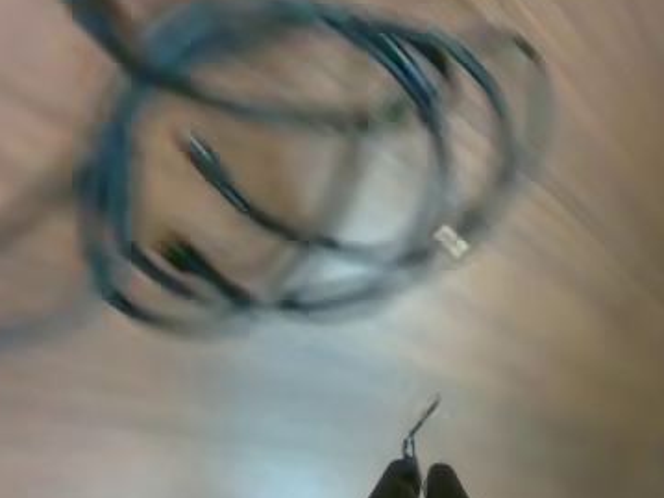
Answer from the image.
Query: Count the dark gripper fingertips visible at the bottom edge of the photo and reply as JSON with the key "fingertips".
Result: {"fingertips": 2}
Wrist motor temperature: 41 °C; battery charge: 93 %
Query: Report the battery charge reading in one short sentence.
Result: The battery charge is 93 %.
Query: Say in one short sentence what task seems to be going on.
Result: A gripper seems to be handling a thin, wire-like piece near a loosely coiled cable.
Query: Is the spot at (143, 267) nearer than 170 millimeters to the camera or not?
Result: No.
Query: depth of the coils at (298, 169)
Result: Approximately 314 millimeters.
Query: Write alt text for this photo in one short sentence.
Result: A blurry view of a dark, loosely coiled cable on a brownish surface, with two dark gripper tips at the bottom.
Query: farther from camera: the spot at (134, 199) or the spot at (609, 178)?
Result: The spot at (609, 178).
